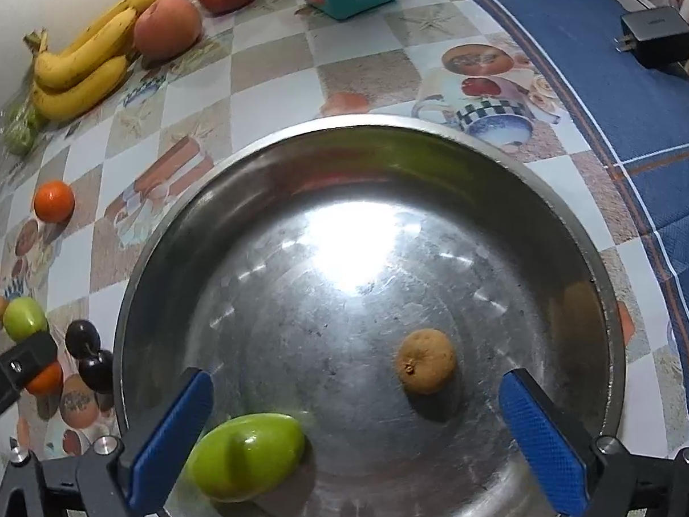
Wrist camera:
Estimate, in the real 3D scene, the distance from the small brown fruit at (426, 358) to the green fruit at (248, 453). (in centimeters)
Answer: 8.3 cm
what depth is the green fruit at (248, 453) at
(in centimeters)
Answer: 12.7 cm
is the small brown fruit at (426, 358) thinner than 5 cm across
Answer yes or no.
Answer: yes
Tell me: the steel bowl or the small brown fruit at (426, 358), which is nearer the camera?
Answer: the small brown fruit
